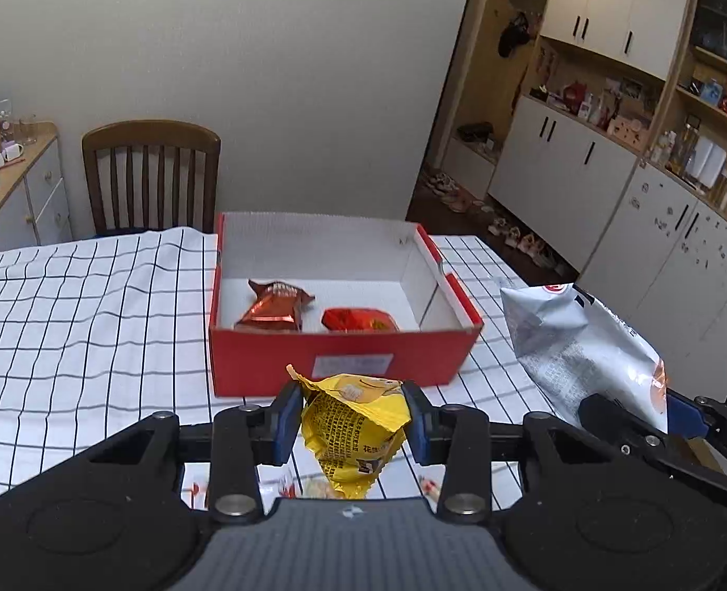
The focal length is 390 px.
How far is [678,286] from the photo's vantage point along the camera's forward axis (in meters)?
1.443

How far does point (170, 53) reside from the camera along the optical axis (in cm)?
83.0

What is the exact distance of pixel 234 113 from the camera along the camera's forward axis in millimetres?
1031

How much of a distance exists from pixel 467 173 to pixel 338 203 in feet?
5.890

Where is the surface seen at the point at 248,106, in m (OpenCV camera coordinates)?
(-0.340, -0.563, 1.033)

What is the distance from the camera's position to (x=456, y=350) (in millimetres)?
408

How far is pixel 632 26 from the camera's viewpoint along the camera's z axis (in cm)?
132.5

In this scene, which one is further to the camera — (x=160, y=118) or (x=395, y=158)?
(x=395, y=158)

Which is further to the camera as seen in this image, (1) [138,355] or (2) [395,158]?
(2) [395,158]

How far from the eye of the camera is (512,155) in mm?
2375

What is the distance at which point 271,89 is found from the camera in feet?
3.360

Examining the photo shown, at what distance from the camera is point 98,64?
29.53 inches

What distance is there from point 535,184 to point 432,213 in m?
0.730

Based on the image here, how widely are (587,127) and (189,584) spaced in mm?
2410

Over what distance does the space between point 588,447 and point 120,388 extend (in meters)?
0.414

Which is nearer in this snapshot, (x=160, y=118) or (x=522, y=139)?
(x=160, y=118)

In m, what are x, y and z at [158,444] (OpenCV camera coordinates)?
(-0.047, 0.034, 0.076)

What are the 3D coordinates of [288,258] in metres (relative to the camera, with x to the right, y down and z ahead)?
(-0.100, -0.050, 0.521)

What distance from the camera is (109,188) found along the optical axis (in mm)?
985

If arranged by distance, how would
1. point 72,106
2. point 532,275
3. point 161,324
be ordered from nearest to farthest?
point 161,324 < point 72,106 < point 532,275

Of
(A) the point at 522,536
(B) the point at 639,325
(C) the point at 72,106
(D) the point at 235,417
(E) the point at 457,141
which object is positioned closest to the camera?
(A) the point at 522,536

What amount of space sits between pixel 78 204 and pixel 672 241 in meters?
2.454

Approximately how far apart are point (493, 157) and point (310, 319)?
2516 millimetres
